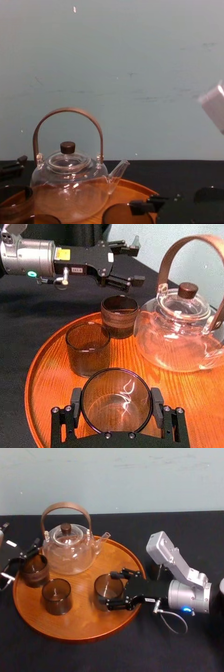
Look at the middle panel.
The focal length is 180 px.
The estimated depth of the tray at (x=221, y=410) from the camera is 0.245m.
The spot at pixel (x=73, y=363) has a depth from the camera of 0.271m.
Along the optical axis, the spot at pixel (x=112, y=285) is offset behind the spot at pixel (x=200, y=317) by 0.051m.
